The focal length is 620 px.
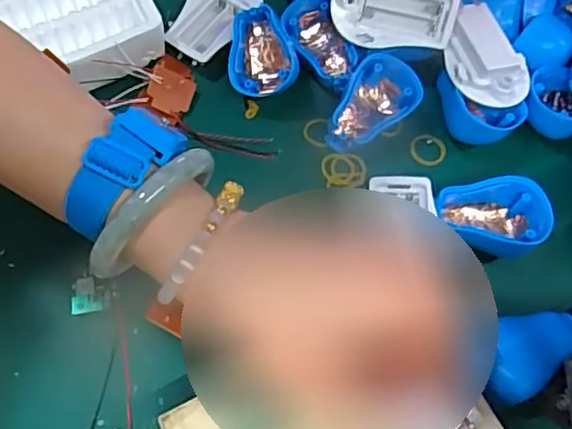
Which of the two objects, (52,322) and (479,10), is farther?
(479,10)

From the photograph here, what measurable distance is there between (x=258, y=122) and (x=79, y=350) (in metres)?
0.190

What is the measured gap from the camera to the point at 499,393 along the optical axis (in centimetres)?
35.5

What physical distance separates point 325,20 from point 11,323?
292 mm

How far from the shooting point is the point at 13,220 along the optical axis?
0.373 m

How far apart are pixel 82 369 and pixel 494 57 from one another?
318mm

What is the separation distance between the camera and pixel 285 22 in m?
0.429

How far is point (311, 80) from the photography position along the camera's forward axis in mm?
442

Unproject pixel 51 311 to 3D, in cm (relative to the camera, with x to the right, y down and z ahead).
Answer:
(-13.8, 5.7, 35.7)

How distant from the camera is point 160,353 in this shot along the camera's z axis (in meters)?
0.357

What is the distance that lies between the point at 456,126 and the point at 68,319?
274 mm

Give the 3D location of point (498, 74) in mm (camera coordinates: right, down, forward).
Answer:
(133, -89, 407)

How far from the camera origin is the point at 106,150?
0.751 feet

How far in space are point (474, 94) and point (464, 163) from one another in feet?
0.154

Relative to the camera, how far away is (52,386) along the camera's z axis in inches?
13.57

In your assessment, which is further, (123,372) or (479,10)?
(479,10)

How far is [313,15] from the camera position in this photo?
44.5 centimetres

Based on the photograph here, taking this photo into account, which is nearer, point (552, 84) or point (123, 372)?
point (123, 372)

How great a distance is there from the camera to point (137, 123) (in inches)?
9.35

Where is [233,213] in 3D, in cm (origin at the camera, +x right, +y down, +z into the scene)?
(-2.2, -0.1, 25.3)

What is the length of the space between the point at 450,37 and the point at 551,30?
0.072 metres
